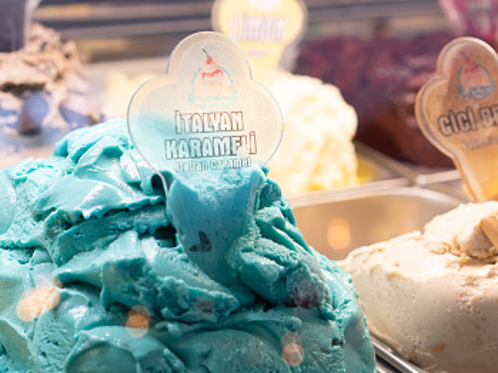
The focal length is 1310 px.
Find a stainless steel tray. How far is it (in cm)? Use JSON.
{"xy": [366, 216], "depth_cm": 102.6}
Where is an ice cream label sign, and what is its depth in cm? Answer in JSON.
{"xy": [480, 119], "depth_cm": 86.7}
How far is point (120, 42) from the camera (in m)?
1.171
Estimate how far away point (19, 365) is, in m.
0.751
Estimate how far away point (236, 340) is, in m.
0.699
